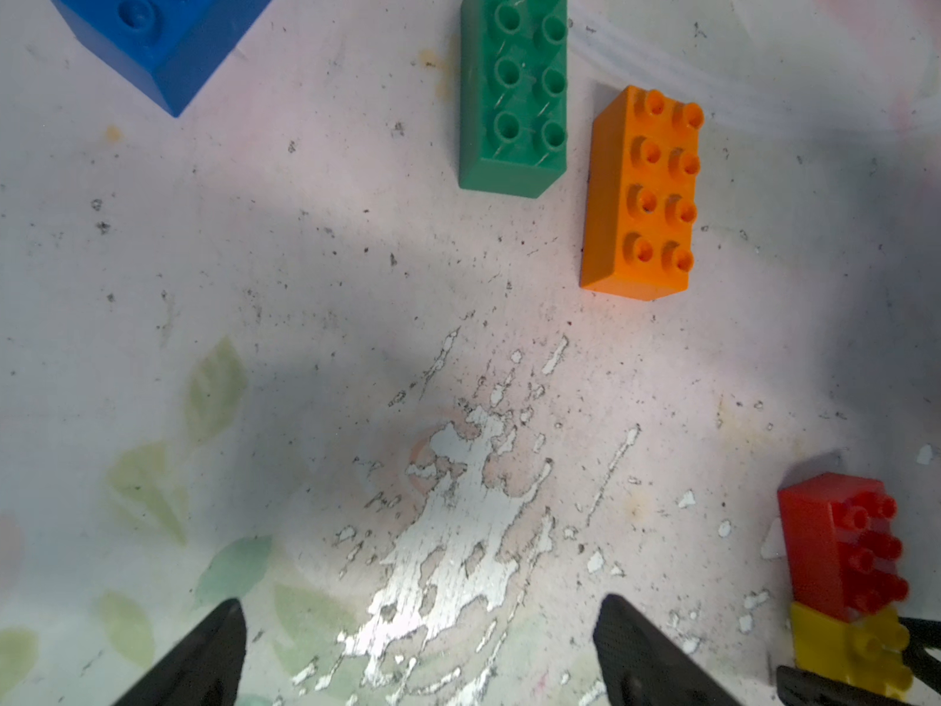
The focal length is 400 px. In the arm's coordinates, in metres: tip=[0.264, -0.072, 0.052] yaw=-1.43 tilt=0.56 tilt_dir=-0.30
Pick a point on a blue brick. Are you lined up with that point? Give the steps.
Blue brick: at (165, 42)
Spot straight below the gripper: (389, 536)
Error right in the image ~ -0.064 m
Error up in the image ~ 0.135 m
Image right, in the arm's axes = (cos(yaw), sin(yaw)) = (cos(-1.43), sin(-1.43)) = (0.140, -0.990)
Image up, in the arm's axes = (-sin(yaw), cos(yaw)) = (0.990, 0.140)
Move = error right * image right + error up * image up = -0.064 * (0.140, -0.990) + 0.135 * (0.990, 0.140) = (0.125, 0.082) m
Target = tip + move = (0.264, -0.072) + (0.125, 0.082) = (0.389, 0.010) m
Length of the move = sqrt(0.125**2 + 0.082**2) = 0.149 m
Lined up (within 0.02 m)? 0.149 >= 0.02, so no
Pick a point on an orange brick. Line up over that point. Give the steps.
Orange brick: at (647, 128)
Spot straight below the gripper: (389, 536)
Error right in the image ~ 0.090 m
Error up in the image ~ 0.134 m
Image right, in the arm's axes = (cos(yaw), sin(yaw)) = (cos(-1.43), sin(-1.43)) = (0.140, -0.990)
Image up, in the arm's axes = (-sin(yaw), cos(yaw)) = (0.990, 0.140)
Move = error right * image right + error up * image up = 0.090 * (0.140, -0.990) + 0.134 * (0.990, 0.140) = (0.145, -0.070) m
Target = tip + move = (0.264, -0.072) + (0.145, -0.070) = (0.409, -0.142) m
Length of the move = sqrt(0.145**2 + (-0.070)**2) = 0.161 m
Lined up before moving (within 0.02 m)? 0.161 >= 0.02, so no
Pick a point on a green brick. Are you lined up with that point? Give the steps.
Green brick: at (514, 35)
Spot straight below the gripper: (389, 536)
Error right in the image ~ 0.036 m
Error up in the image ~ 0.152 m
Image right, in the arm's axes = (cos(yaw), sin(yaw)) = (cos(-1.43), sin(-1.43)) = (0.140, -0.990)
Image up, in the arm's axes = (-sin(yaw), cos(yaw)) = (0.990, 0.140)
Move = error right * image right + error up * image up = 0.036 * (0.140, -0.990) + 0.152 * (0.990, 0.140) = (0.156, -0.014) m
Target = tip + move = (0.264, -0.072) + (0.156, -0.014) = (0.420, -0.086) m
Length of the move = sqrt(0.156**2 + (-0.014)**2) = 0.157 m
Lined up (within 0.02 m)? 0.157 >= 0.02, so no
